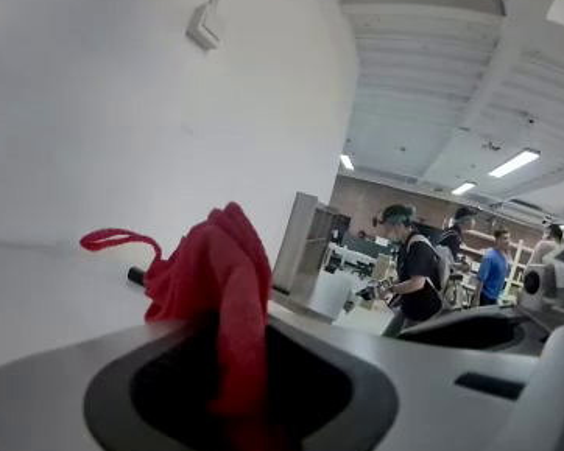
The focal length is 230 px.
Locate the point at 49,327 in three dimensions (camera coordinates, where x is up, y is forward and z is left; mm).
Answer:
(-124, 173, 248)

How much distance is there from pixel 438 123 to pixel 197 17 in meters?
3.548

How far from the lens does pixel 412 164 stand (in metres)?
4.322

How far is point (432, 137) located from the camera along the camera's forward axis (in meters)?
3.381

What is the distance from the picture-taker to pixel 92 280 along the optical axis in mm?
298

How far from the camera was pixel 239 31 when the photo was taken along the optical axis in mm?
562

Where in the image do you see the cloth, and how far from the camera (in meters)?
[228,282], 0.097 meters

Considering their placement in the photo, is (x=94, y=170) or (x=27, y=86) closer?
(x=27, y=86)

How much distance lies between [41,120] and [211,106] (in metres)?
0.427

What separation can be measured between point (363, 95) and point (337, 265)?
297.9 cm

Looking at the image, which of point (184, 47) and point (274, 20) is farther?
point (274, 20)

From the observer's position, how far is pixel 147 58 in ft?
1.183

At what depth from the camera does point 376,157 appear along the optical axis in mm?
4428

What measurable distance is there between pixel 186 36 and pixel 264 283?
606mm

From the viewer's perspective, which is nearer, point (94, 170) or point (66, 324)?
point (66, 324)

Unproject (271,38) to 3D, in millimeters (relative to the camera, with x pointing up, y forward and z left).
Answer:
(686, 714, 8)

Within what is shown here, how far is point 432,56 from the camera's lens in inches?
68.32

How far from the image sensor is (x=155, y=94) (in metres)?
0.411
